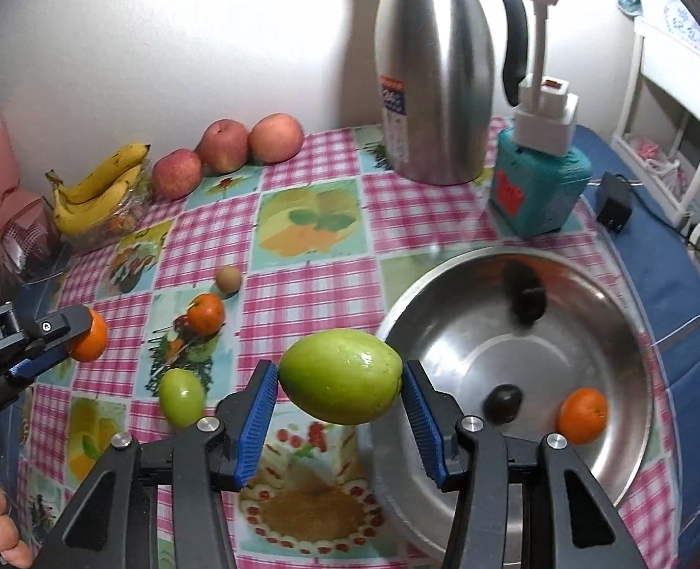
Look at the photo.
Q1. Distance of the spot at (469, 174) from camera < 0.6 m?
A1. Yes

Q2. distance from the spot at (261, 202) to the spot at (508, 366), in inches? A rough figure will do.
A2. 12 in

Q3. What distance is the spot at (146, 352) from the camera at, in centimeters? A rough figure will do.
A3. 25 cm

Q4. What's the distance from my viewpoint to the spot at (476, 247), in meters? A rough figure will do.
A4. 0.26 m

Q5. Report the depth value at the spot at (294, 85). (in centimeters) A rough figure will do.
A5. 35 cm

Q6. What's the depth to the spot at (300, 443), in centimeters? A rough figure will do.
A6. 19 cm

